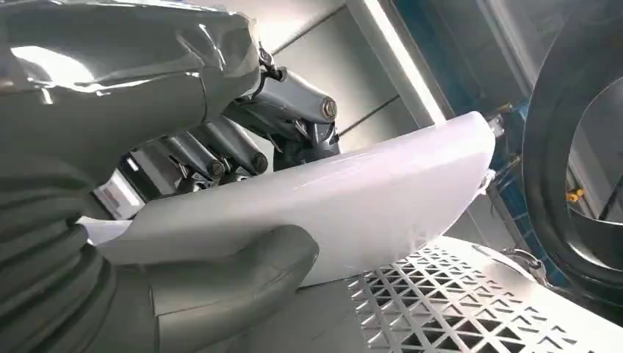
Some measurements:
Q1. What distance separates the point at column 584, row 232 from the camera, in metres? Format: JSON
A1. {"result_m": 0.170}

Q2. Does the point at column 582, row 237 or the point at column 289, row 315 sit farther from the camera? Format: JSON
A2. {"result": "point at column 582, row 237"}

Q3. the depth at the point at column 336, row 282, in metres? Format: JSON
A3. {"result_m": 0.151}

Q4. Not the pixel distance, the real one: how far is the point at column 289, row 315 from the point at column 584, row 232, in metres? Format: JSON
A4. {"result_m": 0.165}

